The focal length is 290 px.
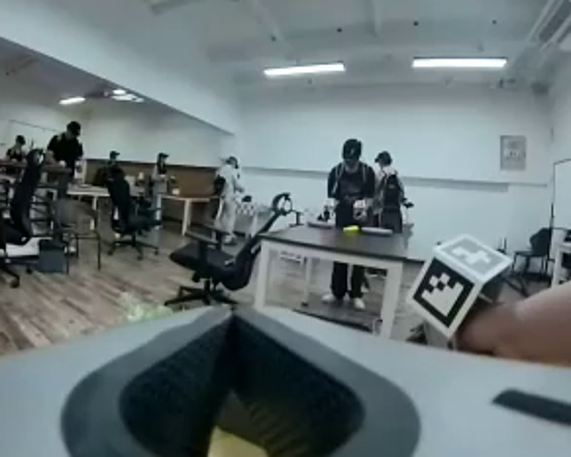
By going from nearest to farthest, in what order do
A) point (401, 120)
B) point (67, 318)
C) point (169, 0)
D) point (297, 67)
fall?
point (67, 318) → point (169, 0) → point (297, 67) → point (401, 120)

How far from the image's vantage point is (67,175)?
8.326ft

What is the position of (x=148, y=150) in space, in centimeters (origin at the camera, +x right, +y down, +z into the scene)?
(-265.7, -147.9, 518.9)

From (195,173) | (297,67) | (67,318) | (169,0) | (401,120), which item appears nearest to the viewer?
(67,318)

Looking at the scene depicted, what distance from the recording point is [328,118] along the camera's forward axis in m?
4.920

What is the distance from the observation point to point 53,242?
2295mm

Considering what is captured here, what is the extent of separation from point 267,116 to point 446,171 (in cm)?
320.2

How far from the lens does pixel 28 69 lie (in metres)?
3.177

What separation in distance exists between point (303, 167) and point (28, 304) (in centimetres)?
444.8

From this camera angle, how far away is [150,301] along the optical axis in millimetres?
2215

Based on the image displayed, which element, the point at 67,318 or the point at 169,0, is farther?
the point at 169,0

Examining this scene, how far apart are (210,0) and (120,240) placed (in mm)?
3478

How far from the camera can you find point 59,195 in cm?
254.2

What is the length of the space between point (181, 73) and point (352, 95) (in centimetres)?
287.5

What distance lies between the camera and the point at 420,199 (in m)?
4.753

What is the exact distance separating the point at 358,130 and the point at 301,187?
4.545 ft

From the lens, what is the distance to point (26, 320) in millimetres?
1414

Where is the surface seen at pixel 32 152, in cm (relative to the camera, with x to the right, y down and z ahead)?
(-202.1, -53.9, 178.9)

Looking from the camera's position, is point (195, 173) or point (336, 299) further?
point (195, 173)

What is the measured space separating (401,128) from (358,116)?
0.735 m

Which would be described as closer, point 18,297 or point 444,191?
point 18,297

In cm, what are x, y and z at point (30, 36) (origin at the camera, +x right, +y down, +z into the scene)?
(-236.5, -173.5, 173.9)

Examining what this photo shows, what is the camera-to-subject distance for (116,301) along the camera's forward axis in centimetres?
206.3
